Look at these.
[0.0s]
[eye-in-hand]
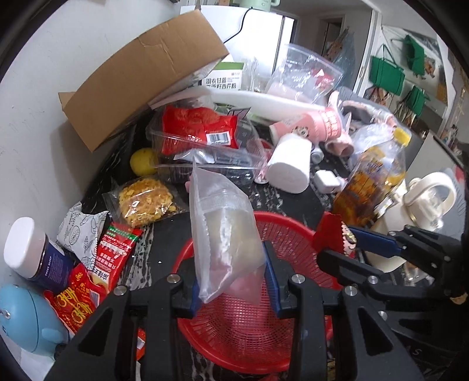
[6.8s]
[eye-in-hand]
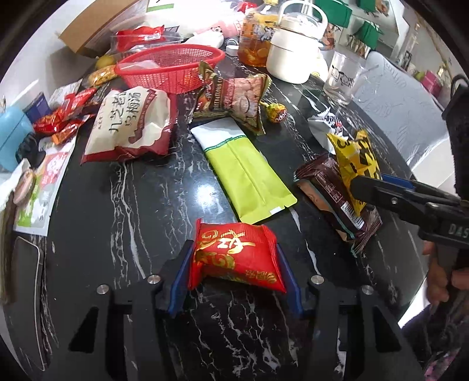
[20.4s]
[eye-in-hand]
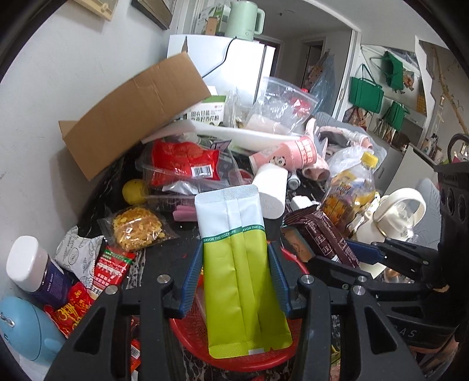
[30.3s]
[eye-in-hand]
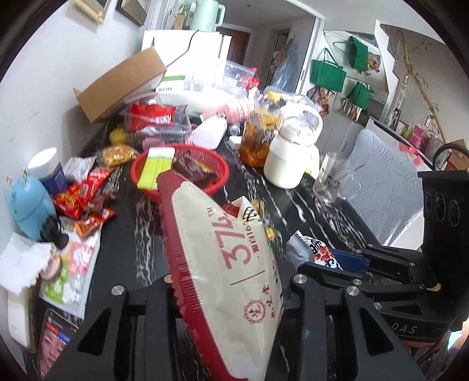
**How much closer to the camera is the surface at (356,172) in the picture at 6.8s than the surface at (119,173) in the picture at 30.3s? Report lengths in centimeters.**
23.1

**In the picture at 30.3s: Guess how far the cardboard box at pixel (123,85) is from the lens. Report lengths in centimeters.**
30.8

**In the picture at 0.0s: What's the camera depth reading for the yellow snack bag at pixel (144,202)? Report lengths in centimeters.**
24.1

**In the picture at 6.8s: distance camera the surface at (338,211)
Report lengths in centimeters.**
13.9

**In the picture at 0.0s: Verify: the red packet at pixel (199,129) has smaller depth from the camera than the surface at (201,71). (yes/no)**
no

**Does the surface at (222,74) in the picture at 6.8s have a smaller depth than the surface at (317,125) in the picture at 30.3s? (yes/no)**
yes

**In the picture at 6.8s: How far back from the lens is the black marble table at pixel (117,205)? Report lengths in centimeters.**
13.5

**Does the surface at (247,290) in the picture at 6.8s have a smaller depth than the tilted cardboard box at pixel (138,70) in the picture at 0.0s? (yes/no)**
yes

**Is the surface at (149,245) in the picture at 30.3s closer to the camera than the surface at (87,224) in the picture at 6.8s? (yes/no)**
no

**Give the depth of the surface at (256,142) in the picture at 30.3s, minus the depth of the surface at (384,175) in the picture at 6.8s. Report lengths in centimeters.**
27.0

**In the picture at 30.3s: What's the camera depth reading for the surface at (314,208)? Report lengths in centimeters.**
39.2

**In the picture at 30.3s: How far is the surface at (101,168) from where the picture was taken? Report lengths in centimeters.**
33.6

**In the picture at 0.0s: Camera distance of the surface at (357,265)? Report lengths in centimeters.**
8.9

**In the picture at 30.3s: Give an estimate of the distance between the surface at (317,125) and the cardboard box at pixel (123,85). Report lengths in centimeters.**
46.2

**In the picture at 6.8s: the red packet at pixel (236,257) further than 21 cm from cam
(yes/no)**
no

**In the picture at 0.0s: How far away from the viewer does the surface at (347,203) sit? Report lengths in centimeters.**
26.2

